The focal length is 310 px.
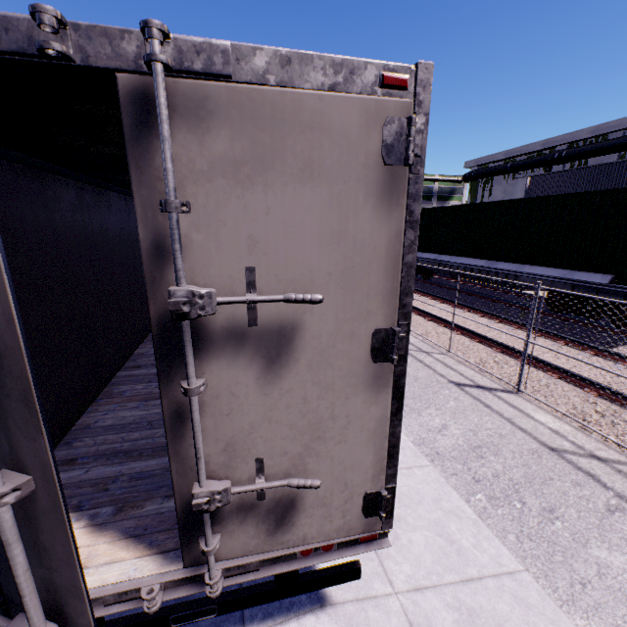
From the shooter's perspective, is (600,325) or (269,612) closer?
(269,612)

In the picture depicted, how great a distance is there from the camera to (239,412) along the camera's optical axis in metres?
1.71

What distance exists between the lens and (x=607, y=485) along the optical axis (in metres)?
3.98

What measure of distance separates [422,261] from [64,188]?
55.1 ft

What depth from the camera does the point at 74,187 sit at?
3.56 metres

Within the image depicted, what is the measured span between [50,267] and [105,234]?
1.48m

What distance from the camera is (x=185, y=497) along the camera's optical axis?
178 cm

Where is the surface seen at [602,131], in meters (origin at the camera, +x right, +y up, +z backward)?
(21.56, 13.53, -23.34)

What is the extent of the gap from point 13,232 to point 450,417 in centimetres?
638

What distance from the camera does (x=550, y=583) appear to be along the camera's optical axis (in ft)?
10.4

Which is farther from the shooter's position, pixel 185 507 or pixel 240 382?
pixel 185 507

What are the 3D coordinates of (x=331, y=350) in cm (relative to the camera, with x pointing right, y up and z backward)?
(10, -20, -172)

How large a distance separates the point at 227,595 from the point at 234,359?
5.96 ft

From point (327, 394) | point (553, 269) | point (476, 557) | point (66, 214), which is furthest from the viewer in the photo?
point (553, 269)

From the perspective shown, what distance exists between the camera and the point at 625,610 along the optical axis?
2.77 m

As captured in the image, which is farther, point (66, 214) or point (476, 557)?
point (66, 214)

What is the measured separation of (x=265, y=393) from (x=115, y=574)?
4.77ft

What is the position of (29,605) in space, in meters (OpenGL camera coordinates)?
(-0.94, -0.97, -1.04)

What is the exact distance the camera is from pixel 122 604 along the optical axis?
6.00ft

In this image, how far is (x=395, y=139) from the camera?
1.50 m

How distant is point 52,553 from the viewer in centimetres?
106

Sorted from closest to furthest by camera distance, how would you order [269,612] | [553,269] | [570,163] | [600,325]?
[269,612], [600,325], [553,269], [570,163]

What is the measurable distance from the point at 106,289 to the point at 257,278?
12.1ft
